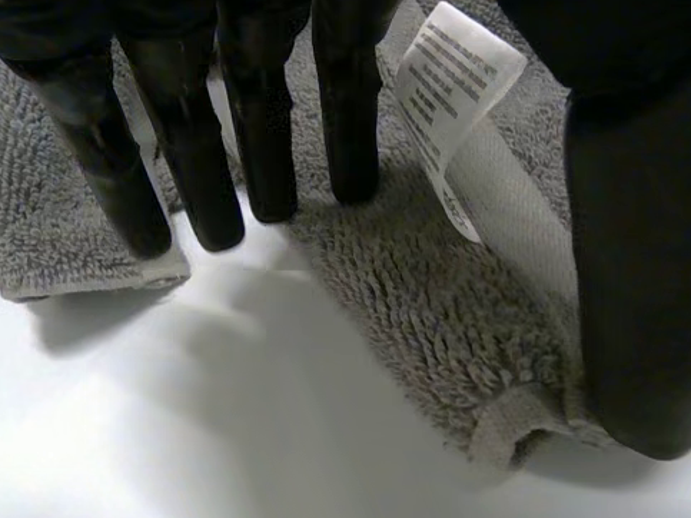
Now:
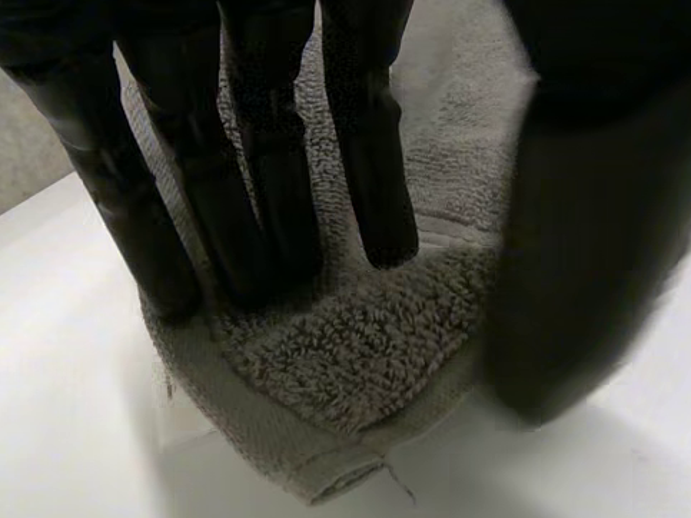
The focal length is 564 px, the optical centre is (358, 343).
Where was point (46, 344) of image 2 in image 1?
out of view
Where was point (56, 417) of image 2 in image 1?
out of view
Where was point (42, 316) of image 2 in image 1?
out of view
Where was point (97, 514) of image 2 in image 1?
out of view
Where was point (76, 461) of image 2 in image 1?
out of view
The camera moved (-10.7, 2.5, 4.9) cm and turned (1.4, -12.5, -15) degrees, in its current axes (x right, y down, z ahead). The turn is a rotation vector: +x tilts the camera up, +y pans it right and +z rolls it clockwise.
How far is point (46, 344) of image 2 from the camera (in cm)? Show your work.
In image 1: out of view, so can't triangulate
Depth by eye: about 26.3 cm
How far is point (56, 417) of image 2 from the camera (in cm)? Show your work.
In image 1: out of view, so can't triangulate
Depth by eye: about 20.9 cm
